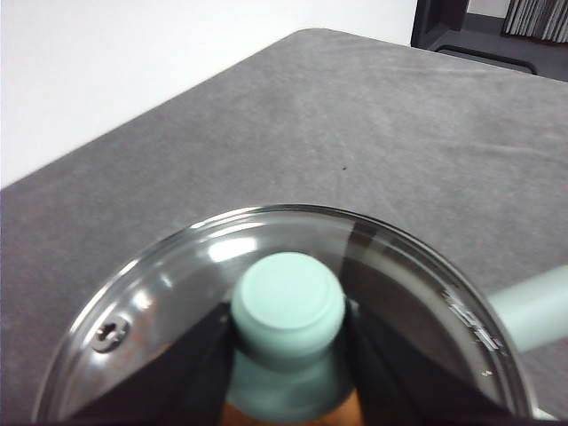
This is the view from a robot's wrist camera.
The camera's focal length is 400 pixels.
the depth at point (510, 315)?
around 184 millimetres
the depth at point (101, 189)?
around 431 millimetres
the depth at point (382, 283)?
around 180 millimetres
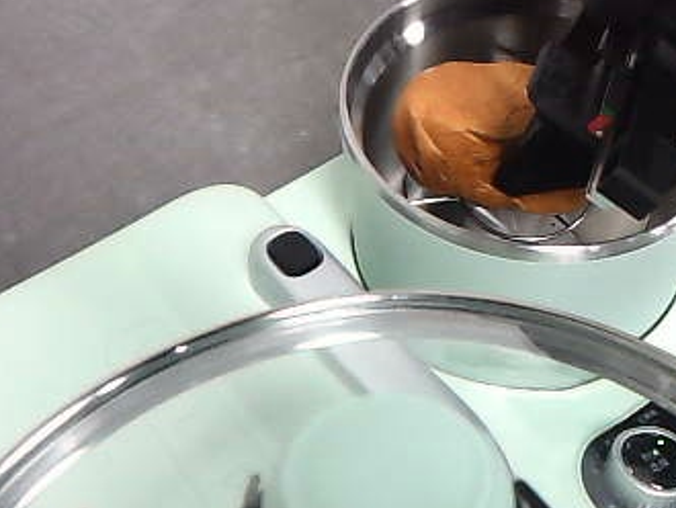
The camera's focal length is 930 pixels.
the depth at the potato located at (468, 134)?
around 375 millimetres
the depth at point (654, 5)?
around 312 millimetres
the depth at point (515, 459)?
around 357 millimetres
